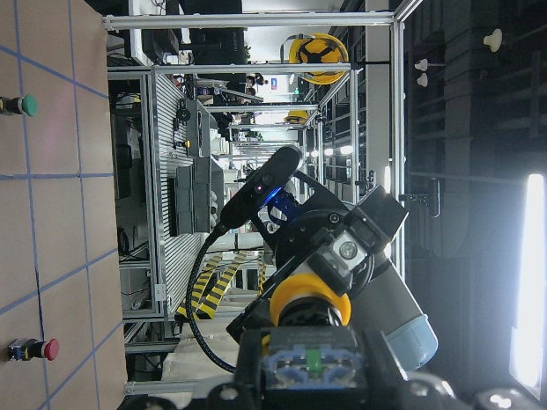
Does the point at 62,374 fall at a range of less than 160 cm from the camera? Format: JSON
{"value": true}
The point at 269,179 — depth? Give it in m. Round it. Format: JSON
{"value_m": 0.32}
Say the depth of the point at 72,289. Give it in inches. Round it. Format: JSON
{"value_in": 40}
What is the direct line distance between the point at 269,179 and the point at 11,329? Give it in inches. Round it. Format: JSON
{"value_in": 28}
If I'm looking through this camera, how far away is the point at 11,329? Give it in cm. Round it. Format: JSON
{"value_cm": 78}
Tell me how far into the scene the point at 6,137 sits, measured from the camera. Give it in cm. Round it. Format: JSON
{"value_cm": 78}
